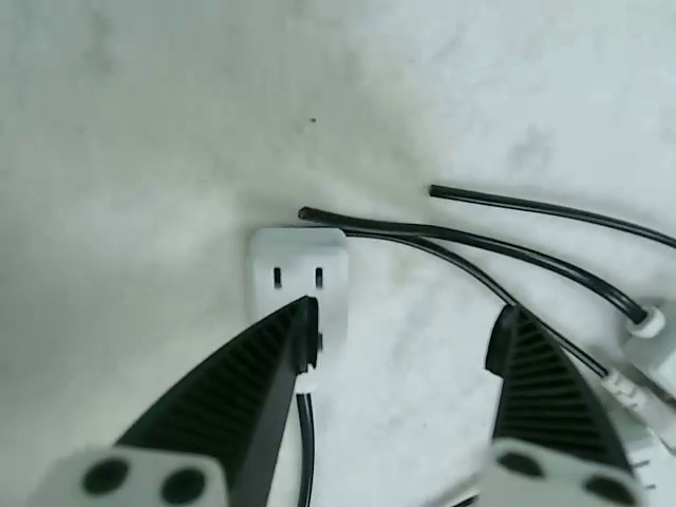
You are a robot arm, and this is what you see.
Question: Could you tell me how far apart the spot at pixel (44,310) and the white socket @ (299,264) really are? I need it in mm.
Answer: 89 mm

Question: What's the 3D distance the spot at pixel (64,49) to the spot at pixel (123,154)? I need it in mm.
Answer: 35 mm

Question: Find the real distance, not the image one, between the spot at pixel (211,339) and the spot at pixel (658,363). I need it in mm.
Answer: 155 mm

Question: The spot at pixel (541,49) is how far from the spot at pixel (333,202)? I need it in mm.
Answer: 82 mm

Question: What's the distance to the white socket @ (299,264) from the camera position? I need it in mm.
Answer: 159 mm

Question: The spot at pixel (123,154): more than 300 mm from the lens or not? Answer yes or no.
Answer: No

